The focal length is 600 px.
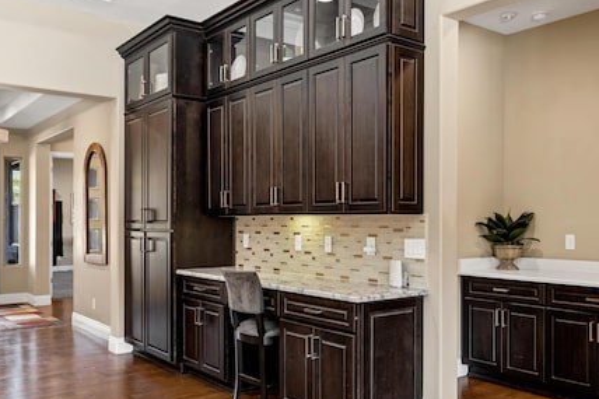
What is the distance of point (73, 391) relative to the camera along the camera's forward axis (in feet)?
14.9

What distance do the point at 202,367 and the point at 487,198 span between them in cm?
276

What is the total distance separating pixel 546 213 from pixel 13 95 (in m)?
6.85

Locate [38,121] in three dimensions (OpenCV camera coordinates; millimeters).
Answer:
(-3732, -1116, 8896)

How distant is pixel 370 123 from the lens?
3480mm

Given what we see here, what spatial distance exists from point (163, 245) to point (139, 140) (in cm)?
106

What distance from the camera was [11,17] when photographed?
17.6ft

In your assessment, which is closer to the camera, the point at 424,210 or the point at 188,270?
the point at 424,210

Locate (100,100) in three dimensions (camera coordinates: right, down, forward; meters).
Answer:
(-1.93, -0.96, 6.01)

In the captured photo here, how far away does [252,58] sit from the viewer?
4.56m

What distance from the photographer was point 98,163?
22.8 ft

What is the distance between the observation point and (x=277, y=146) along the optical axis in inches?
168

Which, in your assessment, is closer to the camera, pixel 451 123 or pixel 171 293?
pixel 451 123

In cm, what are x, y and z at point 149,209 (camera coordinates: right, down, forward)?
(-134, 9, 544)

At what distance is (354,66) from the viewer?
3.59 m

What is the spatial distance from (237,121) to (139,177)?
1.38 metres

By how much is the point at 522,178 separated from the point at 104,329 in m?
4.61

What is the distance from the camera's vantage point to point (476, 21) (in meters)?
4.94

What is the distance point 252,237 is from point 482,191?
6.60 feet

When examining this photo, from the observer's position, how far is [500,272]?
4613mm
